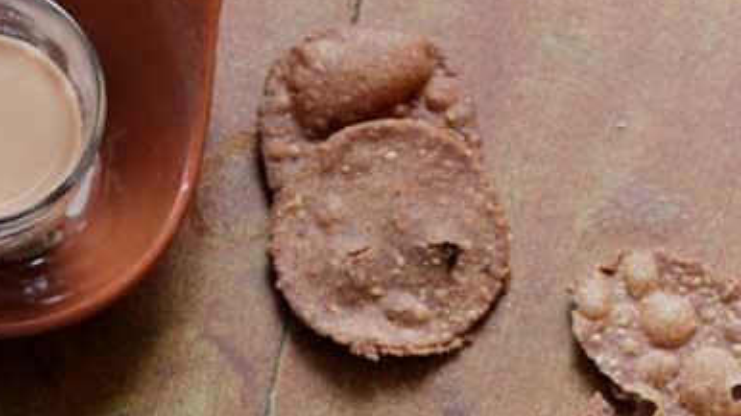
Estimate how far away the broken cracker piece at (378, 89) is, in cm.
100.2
